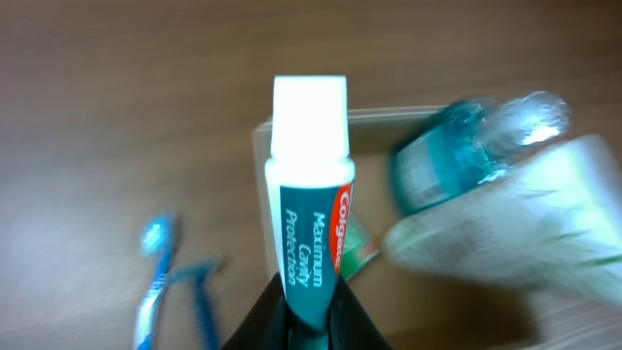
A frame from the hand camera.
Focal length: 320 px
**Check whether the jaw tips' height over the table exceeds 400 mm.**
No.

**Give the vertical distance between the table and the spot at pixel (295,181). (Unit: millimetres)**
Its height is 250 mm.

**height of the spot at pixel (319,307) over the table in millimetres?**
It's 230 mm up.

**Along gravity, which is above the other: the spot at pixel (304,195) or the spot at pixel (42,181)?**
It's the spot at pixel (304,195).

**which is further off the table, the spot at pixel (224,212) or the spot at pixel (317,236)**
It's the spot at pixel (317,236).

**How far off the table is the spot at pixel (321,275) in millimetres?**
It's 236 mm up.

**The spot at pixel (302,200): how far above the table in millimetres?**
Its height is 248 mm.

